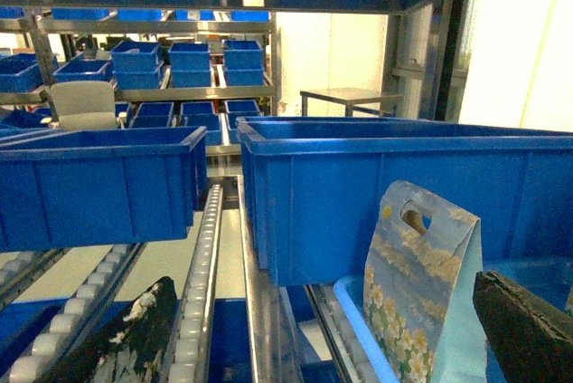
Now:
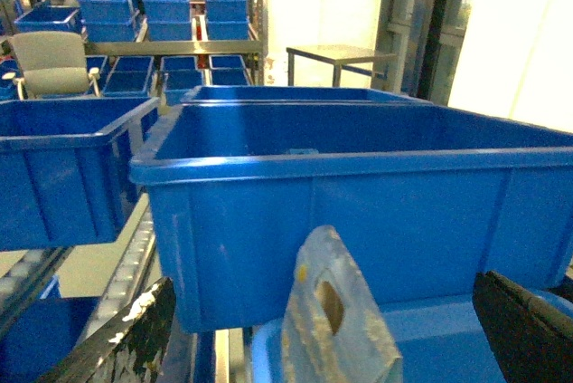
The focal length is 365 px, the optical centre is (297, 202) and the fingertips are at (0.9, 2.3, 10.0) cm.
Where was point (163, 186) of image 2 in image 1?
[273, 158]
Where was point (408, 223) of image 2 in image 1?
[451, 194]
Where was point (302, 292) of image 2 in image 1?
[389, 223]
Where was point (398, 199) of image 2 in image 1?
[443, 173]
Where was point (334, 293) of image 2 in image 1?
[417, 214]
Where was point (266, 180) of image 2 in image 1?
[349, 155]
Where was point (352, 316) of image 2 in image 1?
[438, 215]
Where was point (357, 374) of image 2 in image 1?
[449, 241]
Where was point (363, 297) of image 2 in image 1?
[444, 204]
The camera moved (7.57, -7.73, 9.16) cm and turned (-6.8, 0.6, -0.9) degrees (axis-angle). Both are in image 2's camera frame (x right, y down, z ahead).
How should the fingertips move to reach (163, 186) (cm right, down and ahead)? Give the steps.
Same point in image 1: (273, 158)
Lens distortion: small
With the camera's turn undone = (273, 158) rotated by (6.8, -0.6, 0.9) degrees = (270, 113)
Disparity in x = 270 − 163 = 107 px
Pixels from centre = 270 − 297 = -27 px
Depth = (focal length × move right − pixels from centre × move ahead) / disparity = (365 × 7.57 − (-27) × 9.16) / 107 = (2763.05 − (-247.32)) / 107 = 3010.37 / 107 = 28.1 cm
Right of the camera = (x − centre x) × depth / focal length = (163 − 297) × 28.1 / 365 = -10.3 cm
Down from the camera = (y − centre y) × depth / focal length = (186 − 202) × 28.1 / 365 = -1.2 cm
From the fingertips = (right, down, depth) − fingertips = (-10.3, -1.2, 28.1) − (0.9, 2.3, 10.0) = (-11.2, -3.5, 18.1) cm
Between the fingers? no
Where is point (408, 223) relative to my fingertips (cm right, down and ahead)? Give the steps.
Same point in image 1: (451, 194)
Lens distortion: small
With the camera's turn undone = (451, 194) rotated by (6.8, -0.6, 0.9) degrees = (448, 153)
Disparity in y = 153 − 223 = -70 px
Pixels from centre = 153 − 202 = -49 px
Depth = (focal length × move down − pixels from centre × move ahead) / disparity = (365 × (-7.73) − (-49) × 9.16) / (-70) = (-2821.45 − (-448.84)) / (-70) = -2372.61 / (-70) = 33.9 cm
Right of the camera = (x − centre x) × depth / focal length = (408 − 297) × 33.9 / 365 = 10.3 cm
Down from the camera = (y − centre y) × depth / focal length = (223 − 202) × 33.9 / 365 = 2.0 cm
From the fingertips = (right, down, depth) − fingertips = (10.3, 2.0, 33.9) − (0.9, 2.3, 10.0) = (9.4, -0.3, 23.9) cm
Between the fingers? no
